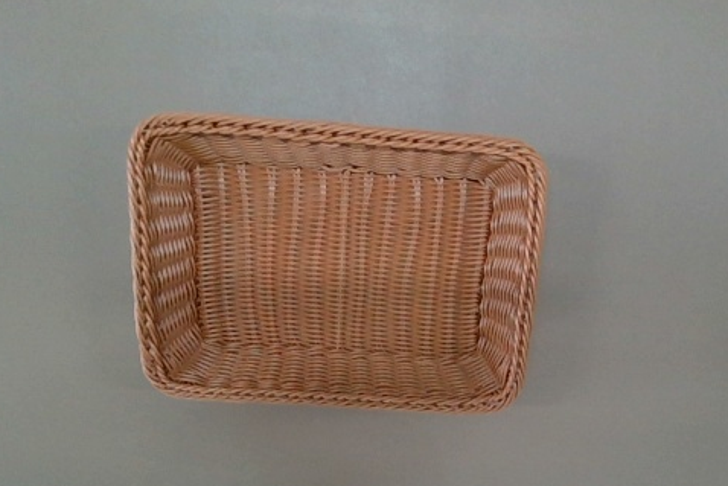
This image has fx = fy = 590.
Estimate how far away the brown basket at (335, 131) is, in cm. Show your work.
True size ≈ 34.6 cm
Edges: (132, 253), (538, 275)
Apparent size = √((538 − 132)² + (275 − 253)²) = 407 px
Distance = focal length × true size ÷ apparent size = 590 × 34.6 ÷ 407 = 50.2 cm
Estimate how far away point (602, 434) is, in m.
0.63
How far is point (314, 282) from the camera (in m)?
0.56
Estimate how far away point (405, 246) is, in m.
0.56
